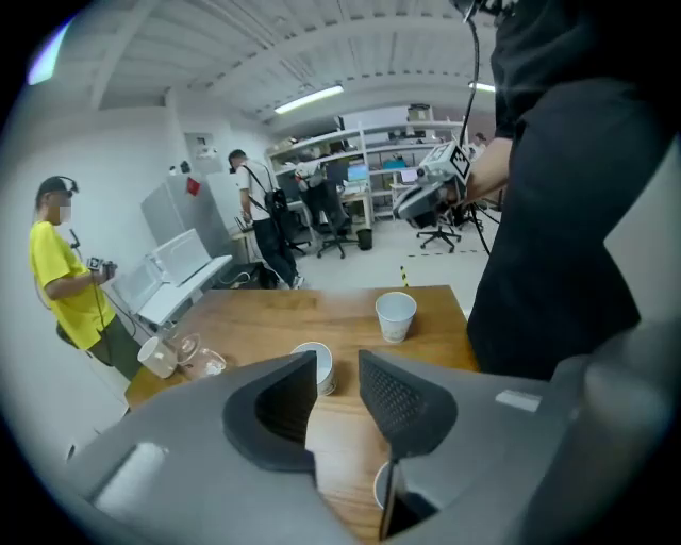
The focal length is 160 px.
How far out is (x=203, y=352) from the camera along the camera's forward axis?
0.857 ft

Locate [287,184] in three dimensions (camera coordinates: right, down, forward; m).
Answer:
(-1.106, -1.794, 3.079)

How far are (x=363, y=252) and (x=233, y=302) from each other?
182.9 cm

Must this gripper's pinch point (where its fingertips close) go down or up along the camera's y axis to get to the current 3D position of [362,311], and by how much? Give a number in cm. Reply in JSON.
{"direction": "down", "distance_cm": 5.3}

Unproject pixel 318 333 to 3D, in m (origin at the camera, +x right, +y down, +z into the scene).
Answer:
(-0.051, 0.154, 0.366)

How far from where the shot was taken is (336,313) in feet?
1.338

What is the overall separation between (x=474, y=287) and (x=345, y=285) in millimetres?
1270

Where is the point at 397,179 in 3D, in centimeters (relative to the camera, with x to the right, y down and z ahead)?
(101.3, -159.6, 253.8)

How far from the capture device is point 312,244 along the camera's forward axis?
275.2cm

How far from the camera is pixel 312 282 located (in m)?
1.836

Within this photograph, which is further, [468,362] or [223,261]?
[223,261]

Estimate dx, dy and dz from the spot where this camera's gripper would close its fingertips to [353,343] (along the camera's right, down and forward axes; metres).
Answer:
(0.021, 0.107, 0.217)

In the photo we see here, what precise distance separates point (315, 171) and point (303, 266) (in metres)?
1.209

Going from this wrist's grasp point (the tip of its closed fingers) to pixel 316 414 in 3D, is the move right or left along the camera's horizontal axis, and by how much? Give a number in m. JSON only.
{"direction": "left", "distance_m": 0.049}

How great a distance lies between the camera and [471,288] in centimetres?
123.3

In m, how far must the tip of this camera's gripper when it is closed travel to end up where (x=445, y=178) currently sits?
0.296

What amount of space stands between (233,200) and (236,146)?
99.0 cm

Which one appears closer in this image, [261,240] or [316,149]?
[261,240]

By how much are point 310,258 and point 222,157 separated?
1935 mm

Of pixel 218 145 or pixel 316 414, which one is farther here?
pixel 218 145

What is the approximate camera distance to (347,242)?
2.365 m

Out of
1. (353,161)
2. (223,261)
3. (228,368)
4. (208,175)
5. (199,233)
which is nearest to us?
(228,368)

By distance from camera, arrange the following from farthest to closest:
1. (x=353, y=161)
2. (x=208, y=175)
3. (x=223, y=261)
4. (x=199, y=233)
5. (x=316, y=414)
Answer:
(x=353, y=161), (x=208, y=175), (x=199, y=233), (x=223, y=261), (x=316, y=414)

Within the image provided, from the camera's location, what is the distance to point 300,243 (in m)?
2.754

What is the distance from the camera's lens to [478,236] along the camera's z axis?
1929 millimetres

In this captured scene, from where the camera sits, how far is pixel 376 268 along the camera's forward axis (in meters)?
1.812

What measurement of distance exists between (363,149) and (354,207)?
43.58 inches
